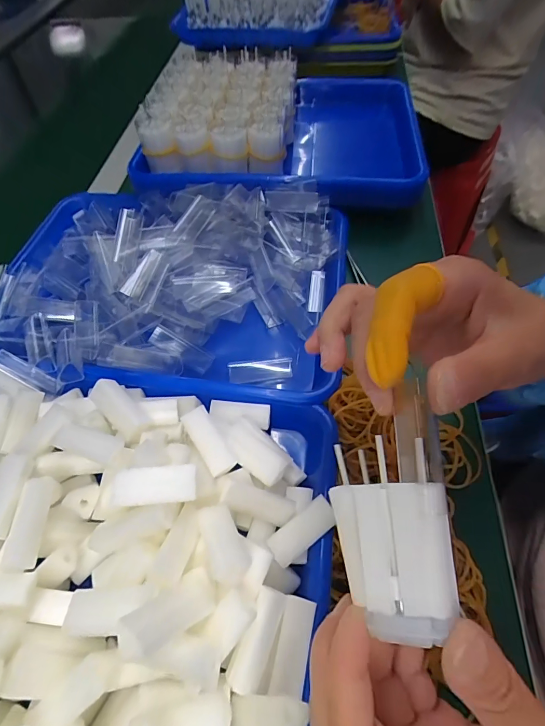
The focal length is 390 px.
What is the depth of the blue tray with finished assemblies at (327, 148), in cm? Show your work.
Endpoints: (129, 161), (426, 161)
Real span ≈ 37.5 cm
Apparent span = 426 - 129 = 297 px
Depth = focal length * real span / apparent span = 390 * 37.5 / 297 = 49.2 cm
